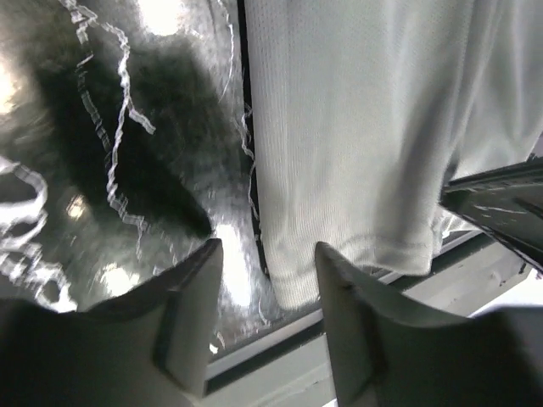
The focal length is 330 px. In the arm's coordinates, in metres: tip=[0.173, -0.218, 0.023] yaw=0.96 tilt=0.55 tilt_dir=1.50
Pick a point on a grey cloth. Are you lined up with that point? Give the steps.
Grey cloth: pixel (379, 95)
Going straight down, the gripper lands at: (252, 228)
Gap right in the image ≈ 0.063 m
Gap up in the image ≈ 0.059 m
Image right, in the arm's axes = (cos(yaw), sin(yaw)) = (cos(0.96), sin(0.96)) = (0.574, 0.819)
Image up, in the arm's axes = (-sin(yaw), cos(yaw)) = (-0.819, 0.574)
Move = gap right × image right + gap up × image up = 0.063 × (0.574, 0.819) + 0.059 × (-0.819, 0.574) = (-0.012, 0.085) m
Target = tip + move = (0.173, -0.218) + (-0.012, 0.085) = (0.161, -0.133) m
Length of the move = √((-0.012)² + 0.085²) = 0.086 m
Lined up (within 0.02 m)? 0.086 ≥ 0.02, so no
